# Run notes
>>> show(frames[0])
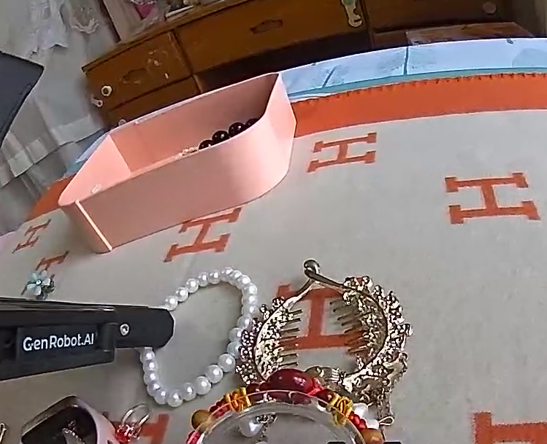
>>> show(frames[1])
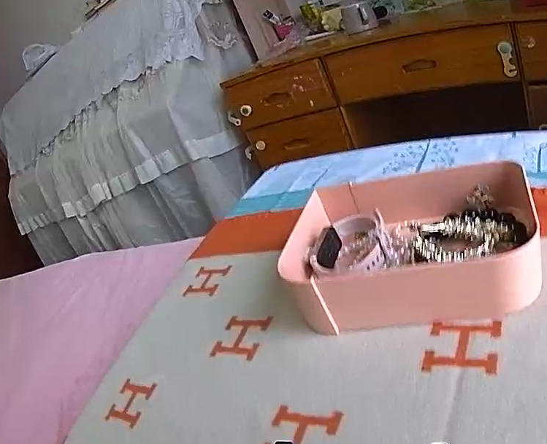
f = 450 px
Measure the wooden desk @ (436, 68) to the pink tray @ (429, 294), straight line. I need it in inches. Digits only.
37.2
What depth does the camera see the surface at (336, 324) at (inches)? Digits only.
11.6
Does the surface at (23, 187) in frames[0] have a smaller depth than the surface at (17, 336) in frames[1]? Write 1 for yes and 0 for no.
0
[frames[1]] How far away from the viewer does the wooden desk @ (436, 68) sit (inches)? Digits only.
40.8
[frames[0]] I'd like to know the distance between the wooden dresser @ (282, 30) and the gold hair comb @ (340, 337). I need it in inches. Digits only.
42.7
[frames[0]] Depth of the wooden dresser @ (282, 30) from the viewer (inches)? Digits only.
43.7
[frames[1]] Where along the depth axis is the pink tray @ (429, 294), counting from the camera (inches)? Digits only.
10.1
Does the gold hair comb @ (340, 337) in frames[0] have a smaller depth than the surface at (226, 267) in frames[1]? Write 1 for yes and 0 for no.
1
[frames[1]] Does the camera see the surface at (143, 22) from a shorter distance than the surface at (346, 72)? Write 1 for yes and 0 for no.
0
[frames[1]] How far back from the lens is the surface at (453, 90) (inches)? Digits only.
45.1
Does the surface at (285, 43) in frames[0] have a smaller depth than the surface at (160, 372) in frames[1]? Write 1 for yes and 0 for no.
0
